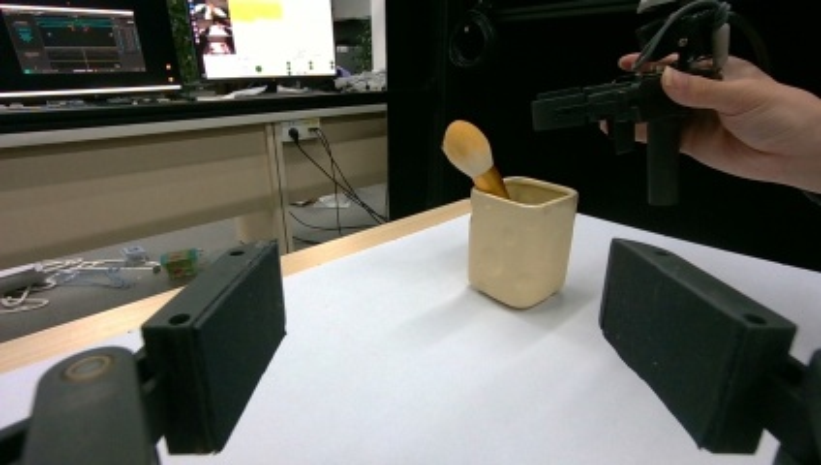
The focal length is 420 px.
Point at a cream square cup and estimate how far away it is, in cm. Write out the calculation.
Position in the image: (519, 239)
Edges: (469, 234), (570, 250)
Size in the image = √((570 − 469)² + (250 − 234)²) = 102 px
True size ≈ 10.0 cm
Depth = focal length × true size ÷ size in the image = 420 × 10.0 ÷ 102 = 41.2 cm
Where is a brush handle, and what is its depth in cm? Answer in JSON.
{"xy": [488, 183], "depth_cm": 40.6}
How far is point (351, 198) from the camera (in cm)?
191.6
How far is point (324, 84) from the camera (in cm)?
193.4
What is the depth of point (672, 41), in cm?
30.8
